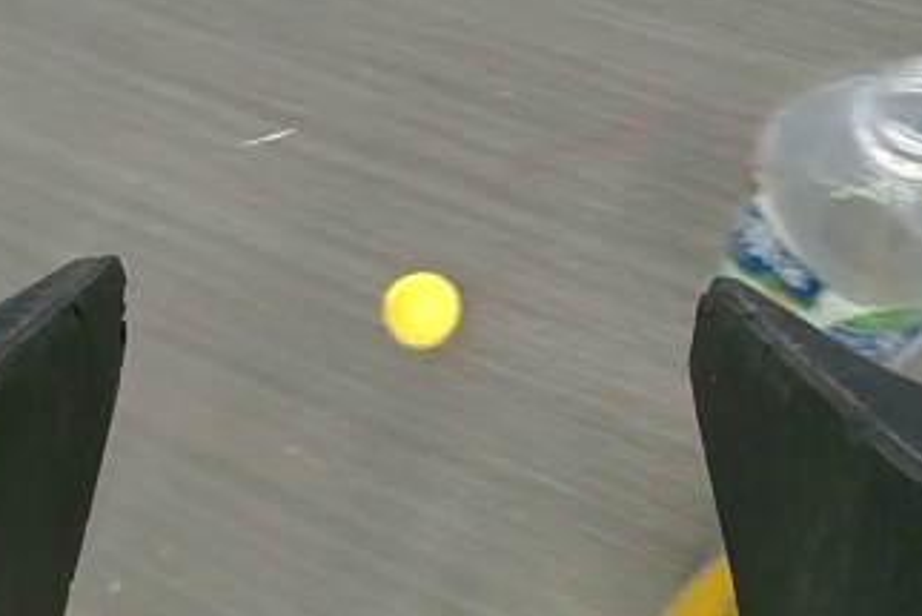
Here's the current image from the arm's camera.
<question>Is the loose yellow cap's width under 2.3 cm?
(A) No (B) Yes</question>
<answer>(A) No</answer>
